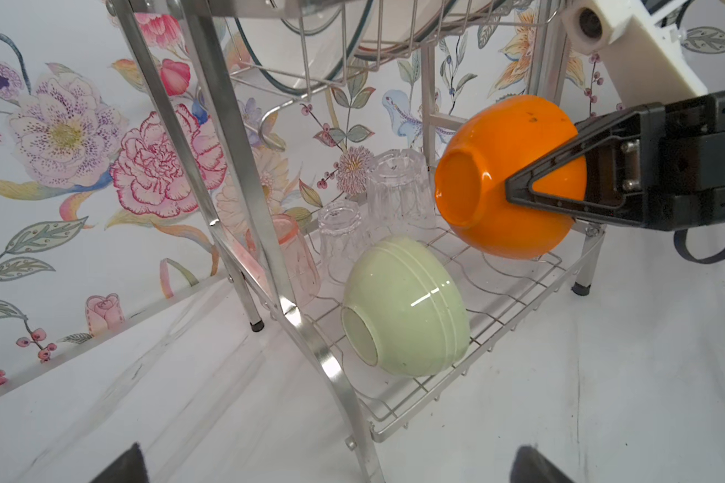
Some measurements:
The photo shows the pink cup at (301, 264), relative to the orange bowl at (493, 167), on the left.
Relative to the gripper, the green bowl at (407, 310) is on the right.
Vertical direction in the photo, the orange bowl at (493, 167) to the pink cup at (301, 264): down.
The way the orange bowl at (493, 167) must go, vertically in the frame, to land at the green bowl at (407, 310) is down.
